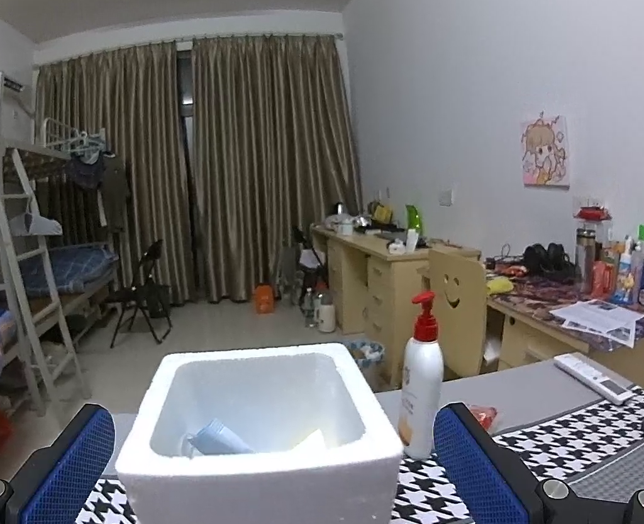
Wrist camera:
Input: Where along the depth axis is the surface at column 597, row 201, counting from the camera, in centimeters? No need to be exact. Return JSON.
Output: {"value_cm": 118}
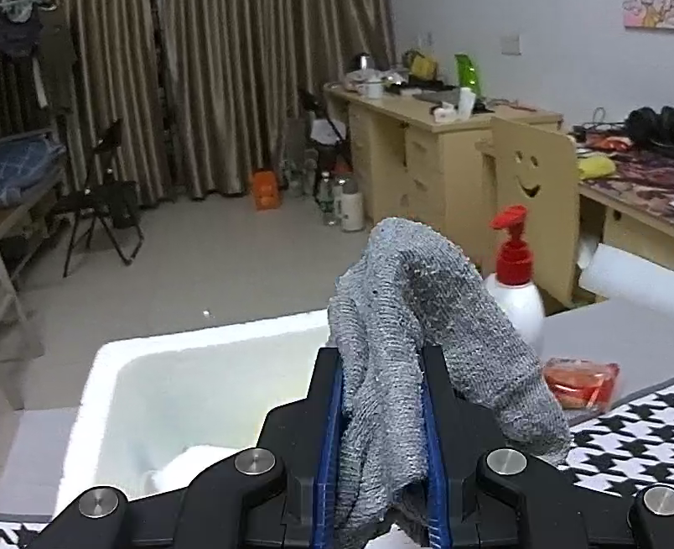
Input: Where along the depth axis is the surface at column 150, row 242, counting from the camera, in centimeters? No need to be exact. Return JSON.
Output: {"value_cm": 295}
